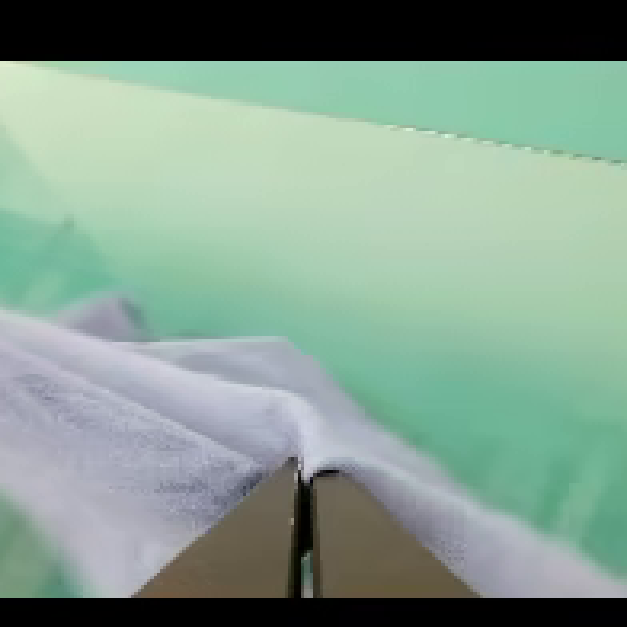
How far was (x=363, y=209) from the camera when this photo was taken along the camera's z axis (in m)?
0.673

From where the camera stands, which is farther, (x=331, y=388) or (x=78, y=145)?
(x=78, y=145)

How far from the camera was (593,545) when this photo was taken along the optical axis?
0.484 m

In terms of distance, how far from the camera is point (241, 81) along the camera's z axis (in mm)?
788

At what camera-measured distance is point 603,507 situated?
1.631 feet

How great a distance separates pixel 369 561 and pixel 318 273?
53.3cm

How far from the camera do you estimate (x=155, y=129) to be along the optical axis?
790mm

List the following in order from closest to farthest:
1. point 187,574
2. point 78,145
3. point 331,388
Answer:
point 187,574 → point 331,388 → point 78,145

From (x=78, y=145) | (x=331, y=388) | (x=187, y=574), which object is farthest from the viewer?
(x=78, y=145)

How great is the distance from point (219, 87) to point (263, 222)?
0.665ft

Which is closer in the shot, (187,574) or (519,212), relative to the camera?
(187,574)

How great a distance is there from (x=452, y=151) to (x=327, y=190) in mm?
117

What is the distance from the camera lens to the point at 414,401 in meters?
0.564

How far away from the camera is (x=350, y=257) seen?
647 mm

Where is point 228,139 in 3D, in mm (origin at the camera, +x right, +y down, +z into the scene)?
(-87, -177, 758)

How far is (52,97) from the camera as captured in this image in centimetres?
85.8

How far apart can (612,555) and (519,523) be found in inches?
2.31

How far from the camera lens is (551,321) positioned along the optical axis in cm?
57.6

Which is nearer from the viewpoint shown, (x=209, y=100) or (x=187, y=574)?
(x=187, y=574)

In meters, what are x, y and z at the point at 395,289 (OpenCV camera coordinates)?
(0.068, -0.020, 0.621)

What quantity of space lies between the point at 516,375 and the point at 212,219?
1.047 feet

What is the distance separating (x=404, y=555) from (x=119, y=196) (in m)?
0.684

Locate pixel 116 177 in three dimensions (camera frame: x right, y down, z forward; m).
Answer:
(-0.205, -0.141, 0.764)
